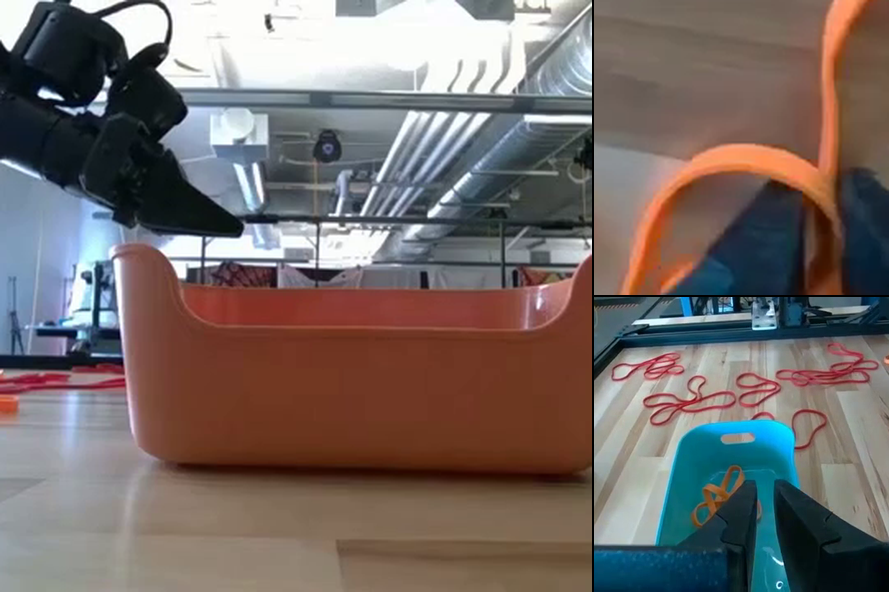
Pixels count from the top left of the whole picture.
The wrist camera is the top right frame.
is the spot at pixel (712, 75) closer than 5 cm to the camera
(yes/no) No.
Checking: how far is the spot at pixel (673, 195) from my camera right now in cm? Depth: 10.7 cm.
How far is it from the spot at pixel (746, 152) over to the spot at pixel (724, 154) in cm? approx 0.3 cm
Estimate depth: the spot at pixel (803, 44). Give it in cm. The spot at pixel (803, 44) sits about 9.9 cm away.
